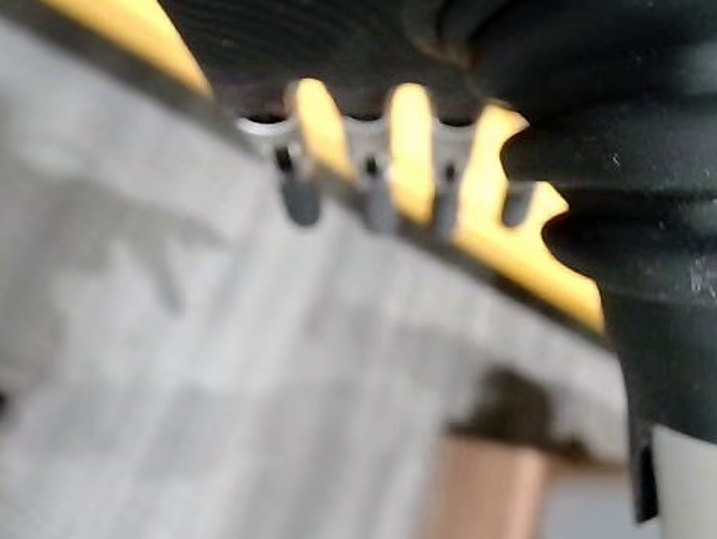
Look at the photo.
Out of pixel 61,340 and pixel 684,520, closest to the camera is pixel 684,520.
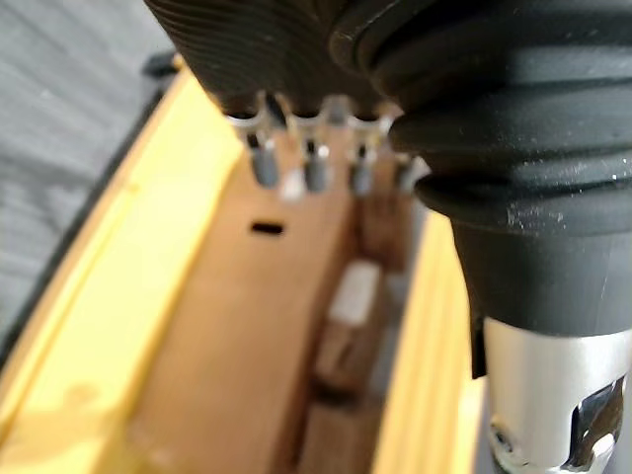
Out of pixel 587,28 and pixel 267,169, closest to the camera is pixel 587,28.
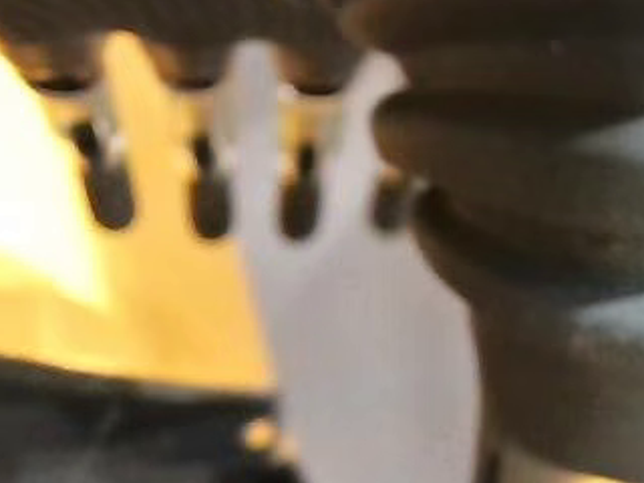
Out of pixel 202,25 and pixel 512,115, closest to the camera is pixel 512,115.
